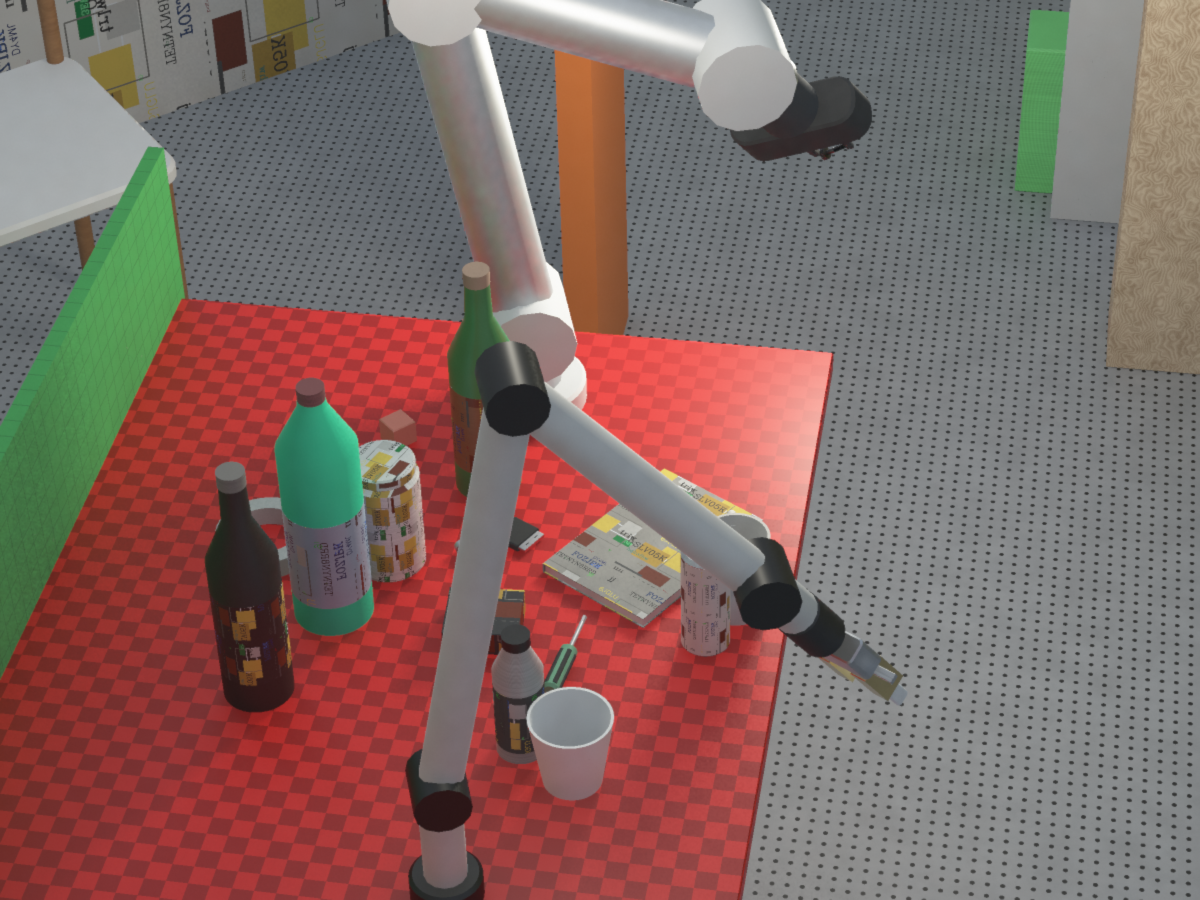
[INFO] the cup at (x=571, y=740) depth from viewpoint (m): 2.9
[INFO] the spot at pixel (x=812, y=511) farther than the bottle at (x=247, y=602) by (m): 1.5
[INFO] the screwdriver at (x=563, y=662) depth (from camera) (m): 3.0
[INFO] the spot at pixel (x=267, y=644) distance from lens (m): 2.9
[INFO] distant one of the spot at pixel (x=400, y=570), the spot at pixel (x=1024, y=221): spot at pixel (x=1024, y=221)
